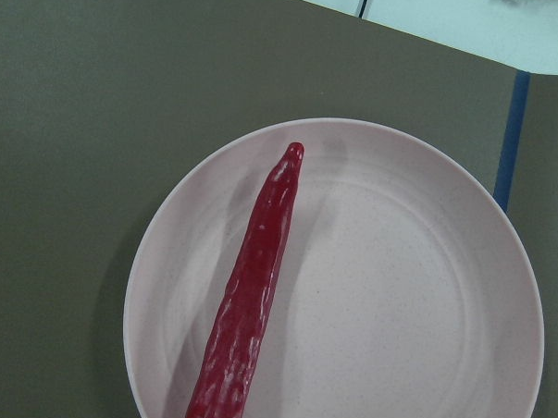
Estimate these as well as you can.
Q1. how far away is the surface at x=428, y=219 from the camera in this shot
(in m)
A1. 0.269

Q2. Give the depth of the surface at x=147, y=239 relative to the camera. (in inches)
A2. 9.1

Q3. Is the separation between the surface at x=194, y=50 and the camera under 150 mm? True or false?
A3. False.

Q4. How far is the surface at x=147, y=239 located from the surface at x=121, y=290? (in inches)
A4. 1.7

